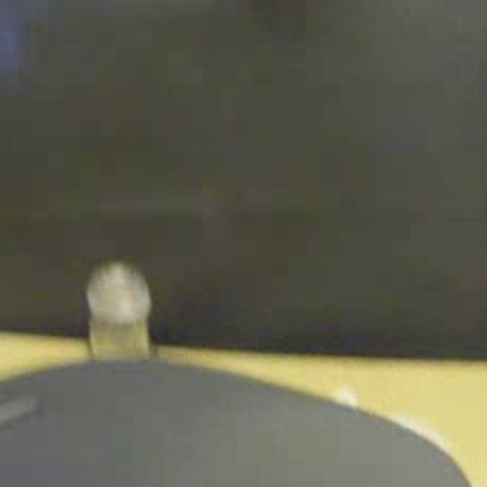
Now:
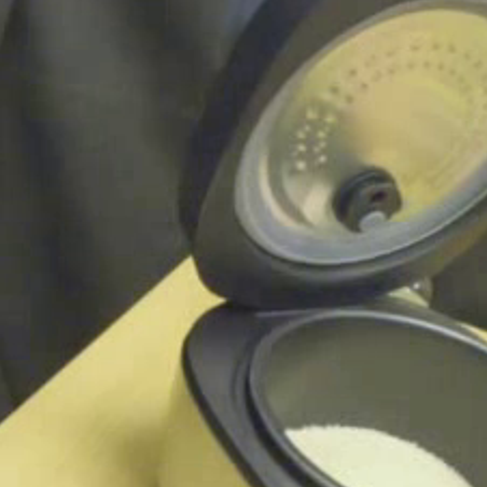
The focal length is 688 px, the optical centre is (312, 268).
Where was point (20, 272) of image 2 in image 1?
out of view
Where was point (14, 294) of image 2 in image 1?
out of view
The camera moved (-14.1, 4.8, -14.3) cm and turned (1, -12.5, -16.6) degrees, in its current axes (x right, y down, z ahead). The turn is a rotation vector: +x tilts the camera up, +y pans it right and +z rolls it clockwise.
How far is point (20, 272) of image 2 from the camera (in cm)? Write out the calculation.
Same point in image 1: out of view, so can't triangulate
Depth by eye ≈ 96.3 cm
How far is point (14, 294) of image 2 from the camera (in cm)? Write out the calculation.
Same point in image 1: out of view, so can't triangulate
Depth by eye ≈ 97.7 cm
